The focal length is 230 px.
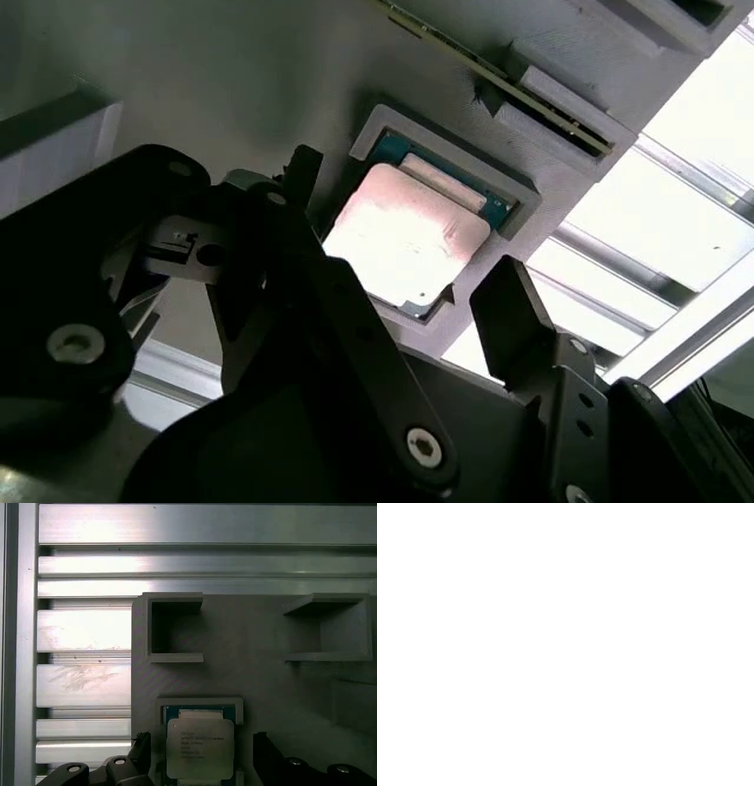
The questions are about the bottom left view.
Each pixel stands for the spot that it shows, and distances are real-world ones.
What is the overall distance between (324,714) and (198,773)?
0.321 feet

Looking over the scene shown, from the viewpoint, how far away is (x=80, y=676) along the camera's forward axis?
6.69 inches

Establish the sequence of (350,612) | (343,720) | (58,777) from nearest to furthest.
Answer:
(58,777) → (350,612) → (343,720)

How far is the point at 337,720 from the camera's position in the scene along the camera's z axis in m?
0.162

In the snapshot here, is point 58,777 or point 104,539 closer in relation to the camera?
point 58,777

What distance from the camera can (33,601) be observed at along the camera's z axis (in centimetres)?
17.1

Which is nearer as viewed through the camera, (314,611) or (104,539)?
(314,611)

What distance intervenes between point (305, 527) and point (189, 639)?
12.3 centimetres

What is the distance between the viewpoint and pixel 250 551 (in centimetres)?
17.6

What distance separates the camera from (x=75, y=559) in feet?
0.568

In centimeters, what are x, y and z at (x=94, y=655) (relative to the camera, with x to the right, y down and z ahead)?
(-6.8, 0.6, 17.1)

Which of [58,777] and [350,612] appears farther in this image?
[350,612]

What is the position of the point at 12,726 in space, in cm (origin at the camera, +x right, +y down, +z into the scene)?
(-12.6, 5.8, 16.7)

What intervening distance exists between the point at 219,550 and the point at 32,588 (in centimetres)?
14.1

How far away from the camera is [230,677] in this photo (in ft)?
0.540

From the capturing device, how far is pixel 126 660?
171 millimetres

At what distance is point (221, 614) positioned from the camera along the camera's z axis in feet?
0.546

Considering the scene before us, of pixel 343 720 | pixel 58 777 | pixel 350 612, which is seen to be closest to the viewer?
pixel 58 777

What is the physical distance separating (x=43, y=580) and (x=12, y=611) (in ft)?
0.103

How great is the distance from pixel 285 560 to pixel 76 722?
196mm

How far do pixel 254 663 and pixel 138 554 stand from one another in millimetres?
117

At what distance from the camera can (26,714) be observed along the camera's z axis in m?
0.168

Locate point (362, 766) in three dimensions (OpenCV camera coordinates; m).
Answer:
(0.125, 0.085, 0.164)
